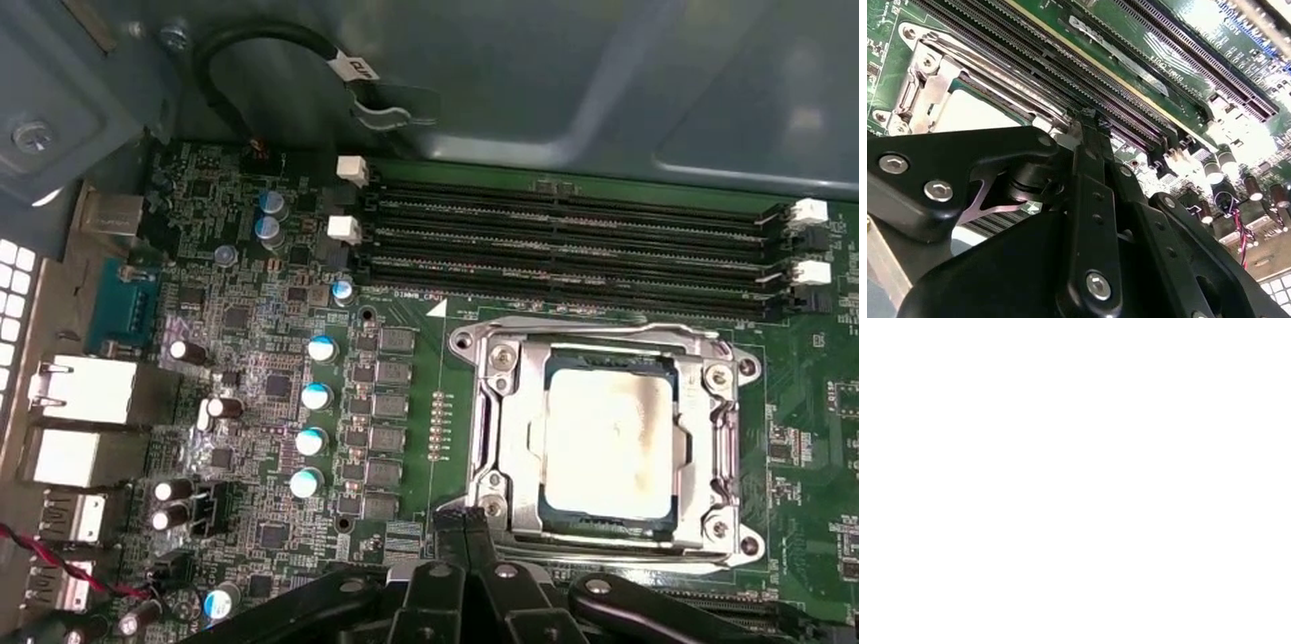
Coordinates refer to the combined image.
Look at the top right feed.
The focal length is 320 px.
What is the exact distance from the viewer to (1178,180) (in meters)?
0.179

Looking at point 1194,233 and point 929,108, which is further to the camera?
point 929,108

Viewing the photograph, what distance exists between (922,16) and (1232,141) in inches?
6.07

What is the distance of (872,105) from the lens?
160 millimetres

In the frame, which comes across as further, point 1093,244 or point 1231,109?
point 1231,109

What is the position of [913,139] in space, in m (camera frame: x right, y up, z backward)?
(-0.044, 0.005, -0.082)

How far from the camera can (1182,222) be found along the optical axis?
11.0 cm

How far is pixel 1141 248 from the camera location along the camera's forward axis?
8.6cm

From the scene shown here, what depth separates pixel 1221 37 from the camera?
0.411 ft

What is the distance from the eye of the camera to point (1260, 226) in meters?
0.174

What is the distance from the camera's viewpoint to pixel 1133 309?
0.229 ft

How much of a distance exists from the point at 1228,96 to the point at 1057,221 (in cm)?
9.4

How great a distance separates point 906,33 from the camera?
133 millimetres

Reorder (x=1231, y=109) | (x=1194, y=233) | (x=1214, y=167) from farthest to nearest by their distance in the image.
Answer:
(x=1214, y=167) → (x=1231, y=109) → (x=1194, y=233)

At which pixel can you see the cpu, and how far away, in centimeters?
[975, 115], 15.0 centimeters

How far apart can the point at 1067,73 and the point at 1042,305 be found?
0.101 meters

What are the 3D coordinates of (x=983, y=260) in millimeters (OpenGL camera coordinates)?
(-19, -21, -64)

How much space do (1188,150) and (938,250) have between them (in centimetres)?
11.4
